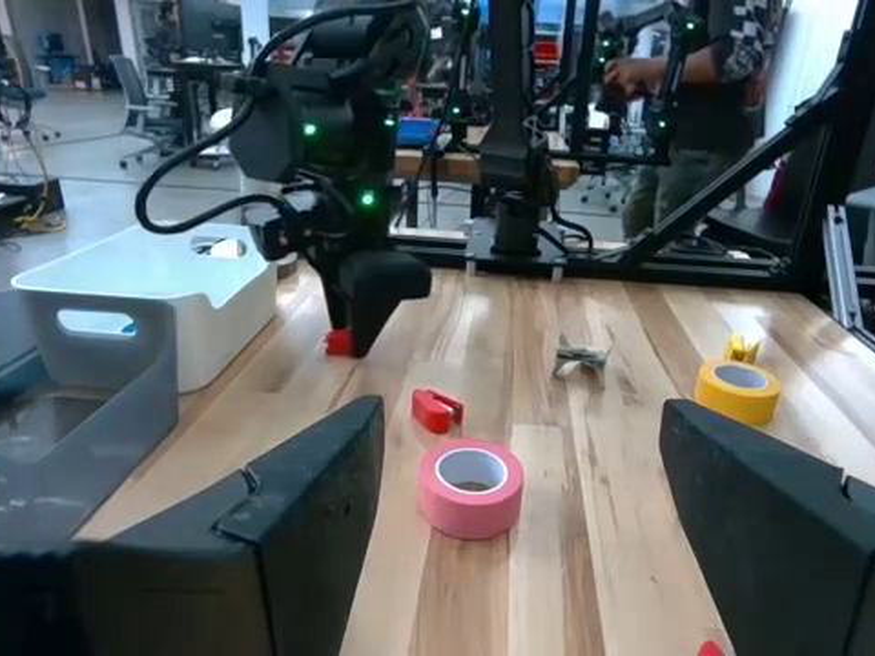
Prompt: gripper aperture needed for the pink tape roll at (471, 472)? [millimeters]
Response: 57 mm

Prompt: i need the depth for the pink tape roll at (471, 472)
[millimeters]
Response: 347 mm

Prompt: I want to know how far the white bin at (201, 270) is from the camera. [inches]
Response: 23 in

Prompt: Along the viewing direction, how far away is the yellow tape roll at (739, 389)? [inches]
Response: 17 in

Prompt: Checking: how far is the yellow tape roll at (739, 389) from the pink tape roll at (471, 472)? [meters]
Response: 0.23 m

